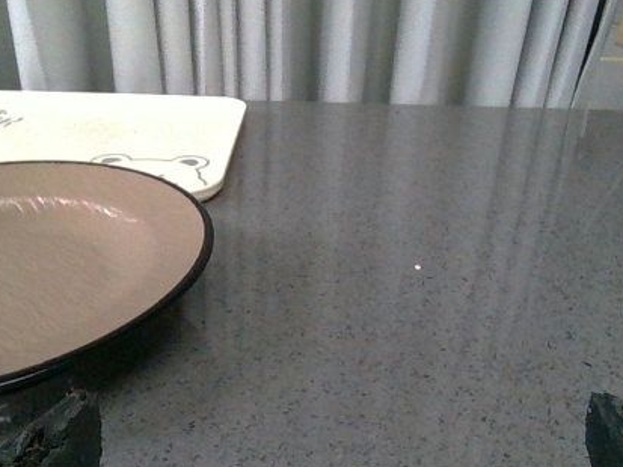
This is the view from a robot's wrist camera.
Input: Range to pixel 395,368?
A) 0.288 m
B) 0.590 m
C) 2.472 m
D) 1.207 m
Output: A
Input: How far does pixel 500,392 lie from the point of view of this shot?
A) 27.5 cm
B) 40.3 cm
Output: A
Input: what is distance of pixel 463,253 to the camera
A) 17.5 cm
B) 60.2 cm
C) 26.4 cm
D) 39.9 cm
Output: D
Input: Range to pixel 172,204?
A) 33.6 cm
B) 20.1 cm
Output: A
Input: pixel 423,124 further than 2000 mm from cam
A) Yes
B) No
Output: B
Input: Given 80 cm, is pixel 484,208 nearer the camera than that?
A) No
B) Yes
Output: B
